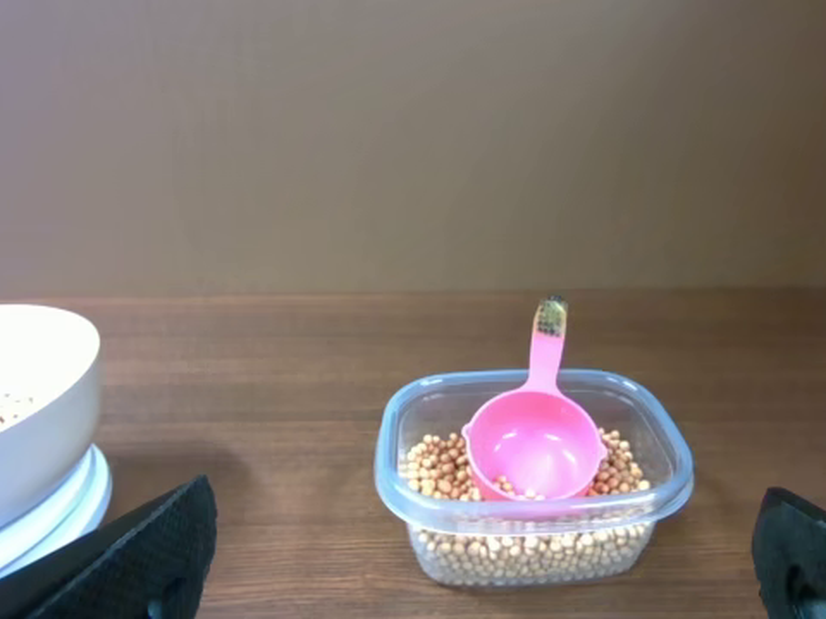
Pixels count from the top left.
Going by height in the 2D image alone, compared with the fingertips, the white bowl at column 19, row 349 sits higher.
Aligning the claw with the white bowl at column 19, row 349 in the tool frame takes 292 mm to the left and 95 mm down.
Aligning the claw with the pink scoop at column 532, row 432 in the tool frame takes 26 mm to the right and 135 mm down.
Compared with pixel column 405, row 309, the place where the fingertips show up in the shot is lower.
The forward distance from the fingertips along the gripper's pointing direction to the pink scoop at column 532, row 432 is 201 mm.
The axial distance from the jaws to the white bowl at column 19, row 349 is 228 mm.
